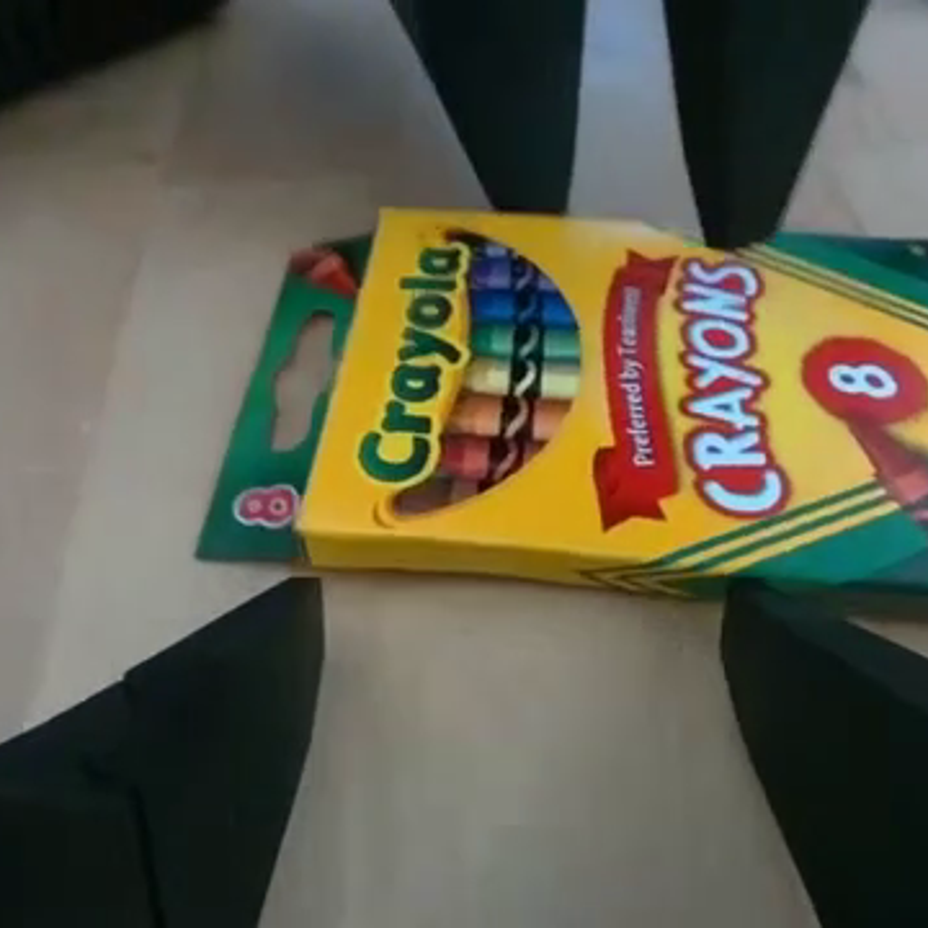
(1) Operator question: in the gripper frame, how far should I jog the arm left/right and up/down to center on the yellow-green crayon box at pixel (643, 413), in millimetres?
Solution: 20 millimetres to the right and 21 millimetres up
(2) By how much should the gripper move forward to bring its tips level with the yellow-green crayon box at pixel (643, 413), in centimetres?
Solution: Roughly 2.3 centimetres
